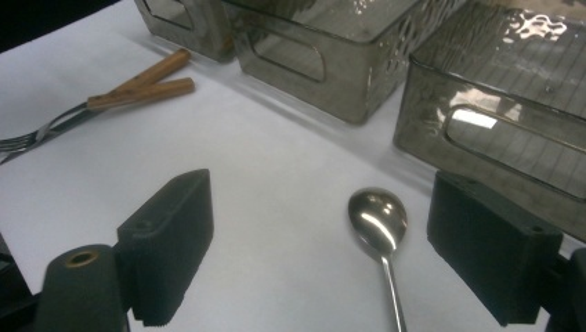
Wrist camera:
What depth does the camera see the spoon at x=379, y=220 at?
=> 19.6 cm from the camera.
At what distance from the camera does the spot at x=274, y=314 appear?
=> I'd estimate 17.2 cm.
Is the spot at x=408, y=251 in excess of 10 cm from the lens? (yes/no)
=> Yes
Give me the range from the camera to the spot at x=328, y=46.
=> 20.9 cm or so.
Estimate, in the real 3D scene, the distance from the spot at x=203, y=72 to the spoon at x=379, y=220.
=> Best guess: 24.3 cm.
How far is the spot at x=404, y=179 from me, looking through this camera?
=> Maybe 21.8 cm.
